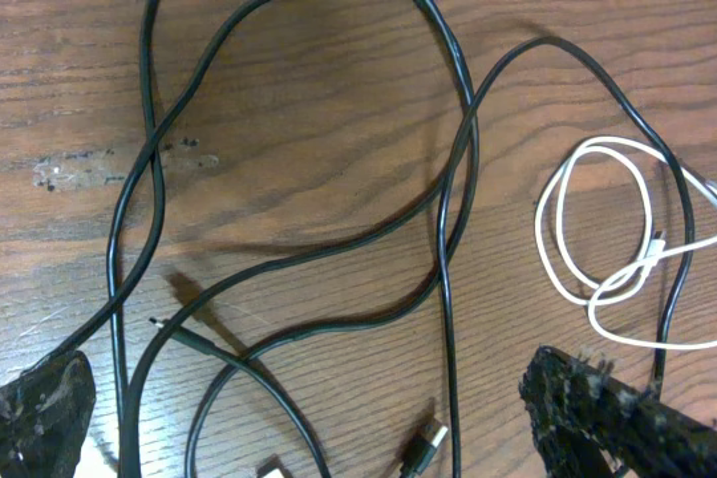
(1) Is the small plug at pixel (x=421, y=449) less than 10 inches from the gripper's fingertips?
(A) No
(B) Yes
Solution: B
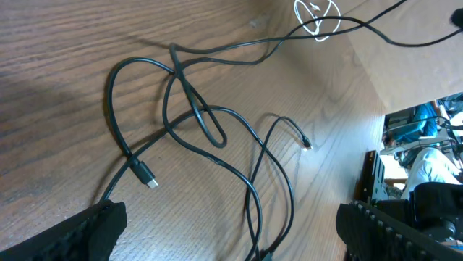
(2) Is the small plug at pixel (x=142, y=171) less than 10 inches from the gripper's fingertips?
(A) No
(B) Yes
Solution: B
